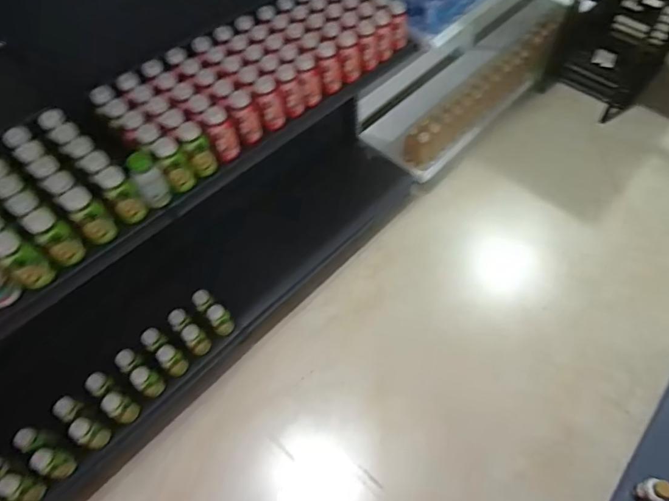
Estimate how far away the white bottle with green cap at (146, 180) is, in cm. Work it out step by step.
Edge pixels: (130, 153), (166, 206)
Actual size ≈ 13.9 cm
Size in pixels = sqrt((166 - 130)^2 + (206 - 153)^2) = 64 px
Focal length ≈ 460 px
Depth = focal length * actual size / size in pixels = 460 * 13.9 / 64 = 99.9 cm
